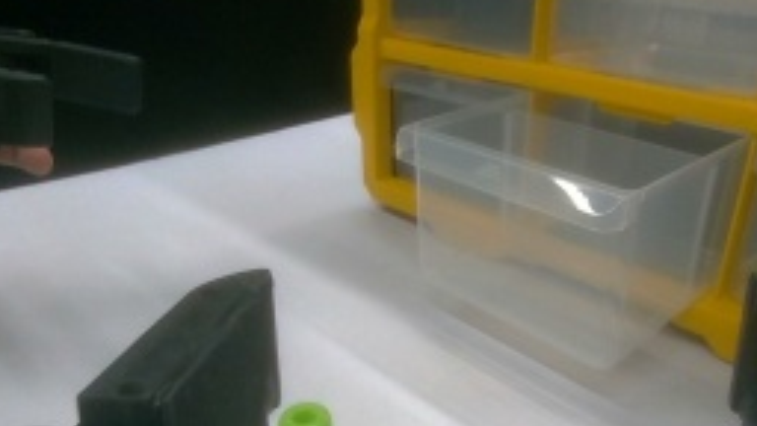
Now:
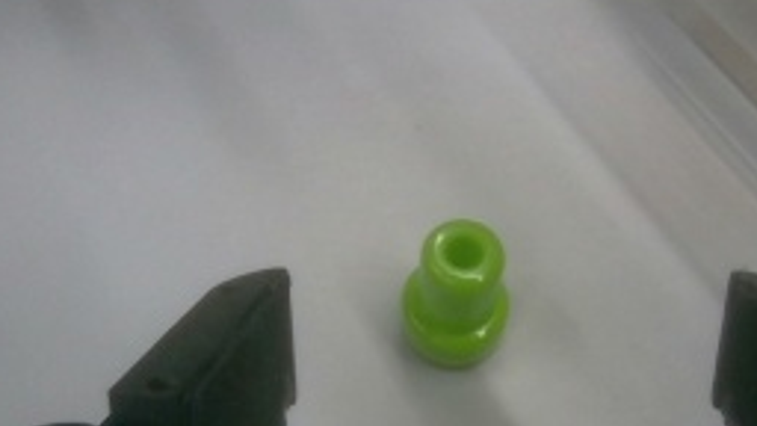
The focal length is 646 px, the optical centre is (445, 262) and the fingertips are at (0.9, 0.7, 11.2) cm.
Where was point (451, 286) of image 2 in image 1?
out of view
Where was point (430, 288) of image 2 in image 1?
out of view
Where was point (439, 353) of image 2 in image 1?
out of view
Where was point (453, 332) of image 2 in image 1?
out of view
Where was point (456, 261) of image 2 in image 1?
[299, 421]
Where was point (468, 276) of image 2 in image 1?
out of view
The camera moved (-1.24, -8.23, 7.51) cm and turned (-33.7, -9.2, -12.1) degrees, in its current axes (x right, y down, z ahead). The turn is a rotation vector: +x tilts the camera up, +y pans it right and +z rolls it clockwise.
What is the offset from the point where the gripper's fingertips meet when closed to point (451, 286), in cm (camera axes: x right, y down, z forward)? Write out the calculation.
In image 1: out of view, so can't triangulate
Estimated depth ≈ 13.3 cm
Right of the camera = (x - centre x) × depth / focal length = (451 - 445) × 13.3 / 646 = 0.1 cm
Down from the camera = (y - centre y) × depth / focal length = (286 - 262) × 13.3 / 646 = 0.5 cm
Offset = (right, down, depth) - fingertips = (0.1, 0.5, 13.3) - (0.9, 0.7, 11.2) = (-0.8, -0.2, 2.1) cm
Would the fingertips close on that exact spot? no
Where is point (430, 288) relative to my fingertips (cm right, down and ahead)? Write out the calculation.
In image 1: out of view, so can't triangulate
Estimated depth ≈ 13.9 cm
Right of the camera = (x - centre x) × depth / focal length = (430 - 445) × 13.9 / 646 = -0.3 cm
Down from the camera = (y - centre y) × depth / focal length = (288 - 262) × 13.9 / 646 = 0.6 cm
Offset = (right, down, depth) - fingertips = (-0.3, 0.6, 13.9) - (0.9, 0.7, 11.2) = (-1.2, -0.1, 2.7) cm
Would the fingertips close on that exact spot? no
